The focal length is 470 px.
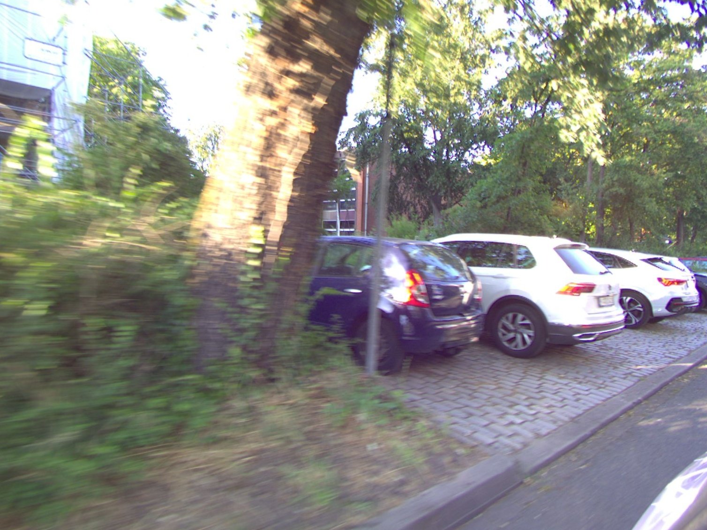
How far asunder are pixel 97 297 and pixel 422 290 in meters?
3.14

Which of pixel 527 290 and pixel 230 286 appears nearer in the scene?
pixel 230 286

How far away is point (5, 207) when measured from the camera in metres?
3.27

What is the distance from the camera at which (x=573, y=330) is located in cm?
617

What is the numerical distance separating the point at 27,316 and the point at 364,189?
33013 mm

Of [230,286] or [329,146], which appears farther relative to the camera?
[329,146]

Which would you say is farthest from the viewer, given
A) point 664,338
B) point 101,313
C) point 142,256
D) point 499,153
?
point 499,153

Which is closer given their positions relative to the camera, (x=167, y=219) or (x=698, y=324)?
(x=167, y=219)

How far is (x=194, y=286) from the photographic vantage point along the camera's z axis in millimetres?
3071

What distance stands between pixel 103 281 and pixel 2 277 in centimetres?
86

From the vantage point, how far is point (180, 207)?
3.51 meters

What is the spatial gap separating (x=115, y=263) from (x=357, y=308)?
291 centimetres

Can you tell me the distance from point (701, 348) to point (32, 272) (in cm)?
925

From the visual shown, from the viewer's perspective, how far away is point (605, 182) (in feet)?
73.6

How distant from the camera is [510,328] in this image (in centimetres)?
674

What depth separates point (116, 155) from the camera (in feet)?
18.5

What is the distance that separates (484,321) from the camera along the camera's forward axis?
5.80 m

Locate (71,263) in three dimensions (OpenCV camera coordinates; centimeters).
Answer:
(-172, -1, 270)

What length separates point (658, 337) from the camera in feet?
28.6

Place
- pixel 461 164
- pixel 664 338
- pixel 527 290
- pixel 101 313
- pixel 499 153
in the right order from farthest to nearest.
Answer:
pixel 461 164 > pixel 499 153 > pixel 664 338 > pixel 527 290 > pixel 101 313

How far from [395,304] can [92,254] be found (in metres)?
3.04

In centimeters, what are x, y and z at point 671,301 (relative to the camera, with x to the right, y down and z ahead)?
(605, 66, 957)

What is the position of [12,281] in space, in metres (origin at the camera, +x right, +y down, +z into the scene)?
(-1.89, 0.09, 2.42)
